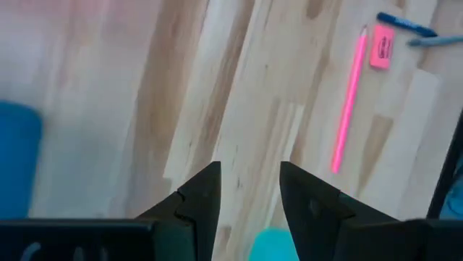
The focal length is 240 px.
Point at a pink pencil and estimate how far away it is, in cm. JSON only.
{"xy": [356, 71], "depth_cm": 27.7}
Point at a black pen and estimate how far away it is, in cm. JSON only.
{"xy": [398, 22], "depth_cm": 27.7}
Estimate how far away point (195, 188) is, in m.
0.076
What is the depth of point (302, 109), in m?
0.268
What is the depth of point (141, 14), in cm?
22.2
